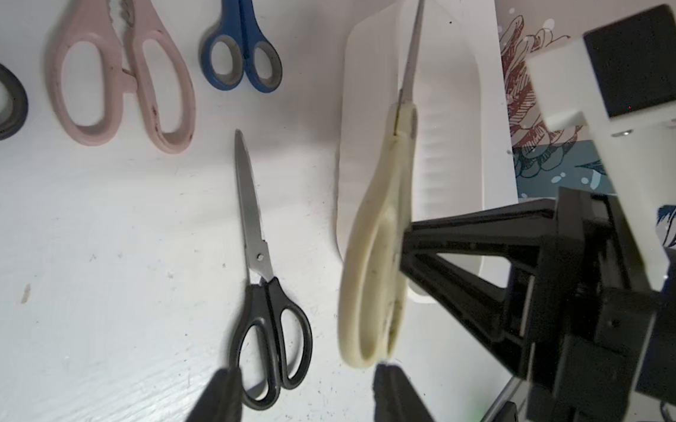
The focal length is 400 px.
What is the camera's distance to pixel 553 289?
162 mm

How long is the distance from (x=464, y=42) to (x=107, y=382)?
388mm

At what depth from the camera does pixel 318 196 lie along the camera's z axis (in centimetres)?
32.6

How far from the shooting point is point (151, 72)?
0.720 feet

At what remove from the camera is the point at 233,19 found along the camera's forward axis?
0.828ft

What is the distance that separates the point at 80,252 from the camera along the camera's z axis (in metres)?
0.196

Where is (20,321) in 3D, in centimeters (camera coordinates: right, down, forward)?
(-14.4, 4.6, 17.9)

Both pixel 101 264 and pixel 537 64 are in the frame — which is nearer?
pixel 537 64

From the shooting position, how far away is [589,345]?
148 mm

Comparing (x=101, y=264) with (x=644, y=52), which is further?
(x=101, y=264)

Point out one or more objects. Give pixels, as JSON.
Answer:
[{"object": "cream handles", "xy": [369, 263]}]

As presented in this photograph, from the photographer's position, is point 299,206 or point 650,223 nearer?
point 650,223

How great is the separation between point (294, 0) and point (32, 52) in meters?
0.194

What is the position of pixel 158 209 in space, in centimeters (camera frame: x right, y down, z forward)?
(-10.4, -0.2, 22.5)

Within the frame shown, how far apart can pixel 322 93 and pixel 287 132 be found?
5.4 cm

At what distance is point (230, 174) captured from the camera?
0.862ft

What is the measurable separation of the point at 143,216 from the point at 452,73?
33.2cm

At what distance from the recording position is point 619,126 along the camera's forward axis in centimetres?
13.4
